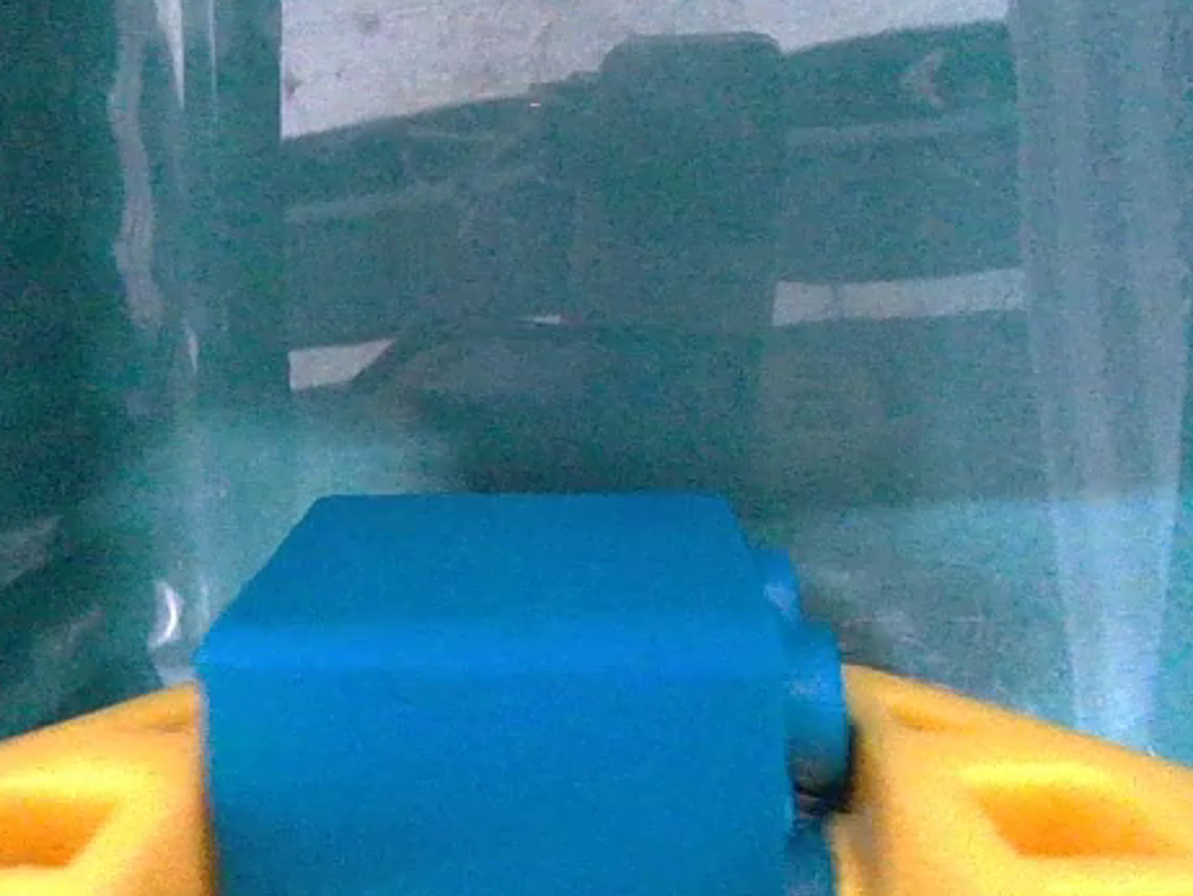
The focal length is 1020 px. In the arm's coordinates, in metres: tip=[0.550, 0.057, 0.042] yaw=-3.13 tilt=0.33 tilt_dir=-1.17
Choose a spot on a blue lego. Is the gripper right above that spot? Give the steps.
Blue lego: at (492, 739)
Where the gripper would land: (548, 717)
Error right in the image: about -0.001 m
Error up in the image: about 0.011 m, after correcting for the viewing angle (in raw pixels, the point is below the landing spot)
Image right, in the arm's axes = (cos(yaw), sin(yaw)) = (cos(-3.13), sin(-3.13)) = (-1.000, -0.012)
Image up, in the arm's axes = (-sin(yaw), cos(yaw)) = (0.012, -1.000)
Move = error right * image right + error up * image up = -0.001 * (-1.000, -0.012) + 0.011 * (0.012, -1.000) = (0.001, -0.011) m
Target = tip + move = (0.550, 0.057) + (0.001, -0.011) = (0.551, 0.046) m
Length of the move = sqrt(0.001^2 + (-0.011)^2) = 0.011 m
Lined up (within 0.02 m)? 0.011 < 0.02, so yes
